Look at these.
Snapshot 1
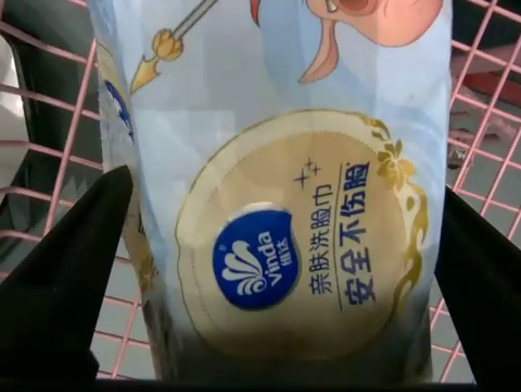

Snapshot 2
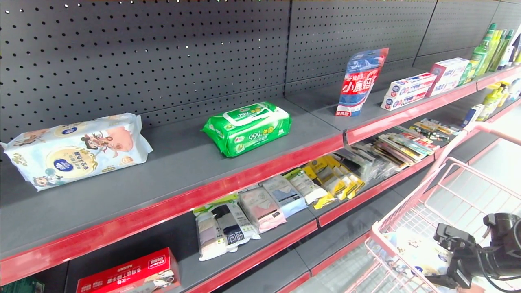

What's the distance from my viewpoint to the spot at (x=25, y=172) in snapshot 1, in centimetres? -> about 58.7cm
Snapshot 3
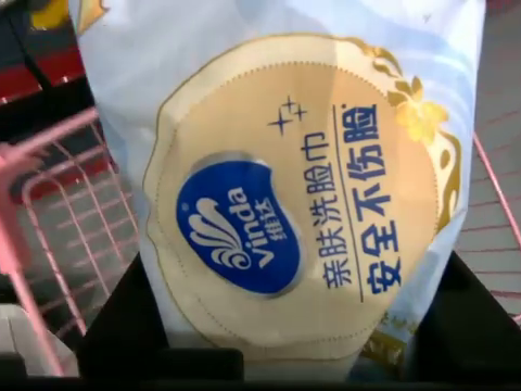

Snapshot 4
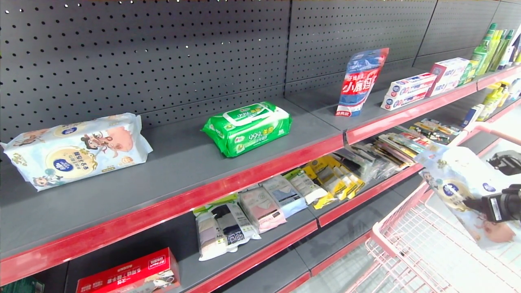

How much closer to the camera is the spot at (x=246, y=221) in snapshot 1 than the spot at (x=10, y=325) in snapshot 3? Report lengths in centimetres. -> 60.7cm
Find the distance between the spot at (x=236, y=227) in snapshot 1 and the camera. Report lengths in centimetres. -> about 7.9cm
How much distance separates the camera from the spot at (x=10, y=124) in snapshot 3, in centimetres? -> about 56.0cm
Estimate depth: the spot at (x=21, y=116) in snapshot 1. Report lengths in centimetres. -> about 54.2cm
